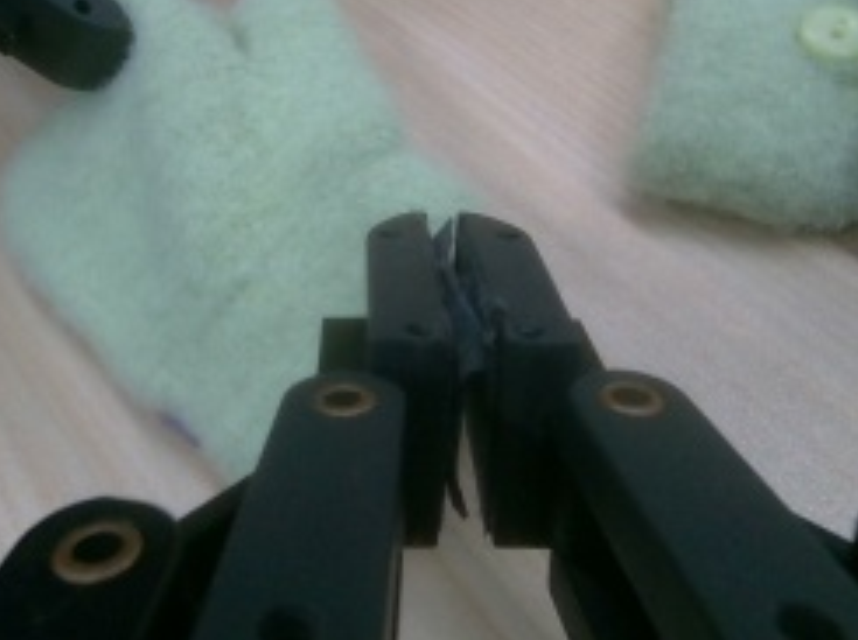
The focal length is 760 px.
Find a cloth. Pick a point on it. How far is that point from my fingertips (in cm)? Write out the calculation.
Where the fingertips would meet: at (430, 268), depth ~ 11.2 cm
Cloth: at (204, 183), depth ~ 12.8 cm
Ahead = object depth - fingertip depth = 12.8 - 11.2 = 1.6 cm
Right of the fingertips ~ -3.7 cm
Down from the fingertips ~ -1.3 cm
Distance = sqrt(ahead**2 + right**2 + down**2) = sqrt(1.6**2 + (-3.7)**2 + (-1.3)**2) = 4.2 cm
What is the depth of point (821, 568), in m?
0.048
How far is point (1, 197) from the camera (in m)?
0.182
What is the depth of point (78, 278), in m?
0.148
